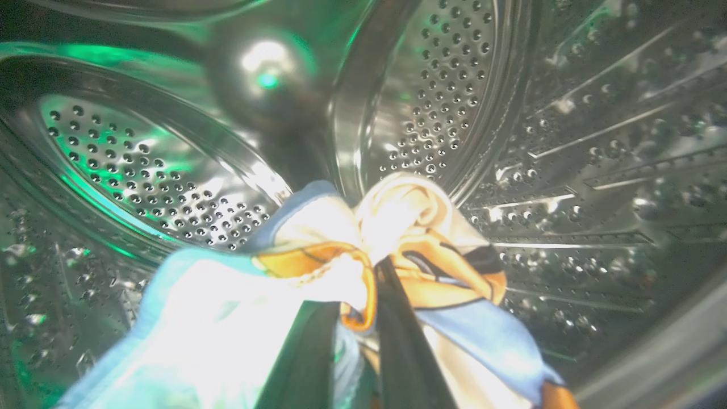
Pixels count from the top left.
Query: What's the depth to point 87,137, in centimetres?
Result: The camera is 26.4 centimetres from point 87,137.
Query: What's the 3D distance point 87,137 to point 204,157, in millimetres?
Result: approx 110 millimetres
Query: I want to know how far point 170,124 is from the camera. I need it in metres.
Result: Its depth is about 0.277 metres.
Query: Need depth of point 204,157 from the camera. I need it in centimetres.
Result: Depth: 30.2 centimetres.
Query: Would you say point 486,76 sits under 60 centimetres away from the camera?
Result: Yes
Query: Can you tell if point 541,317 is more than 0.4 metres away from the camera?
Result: No
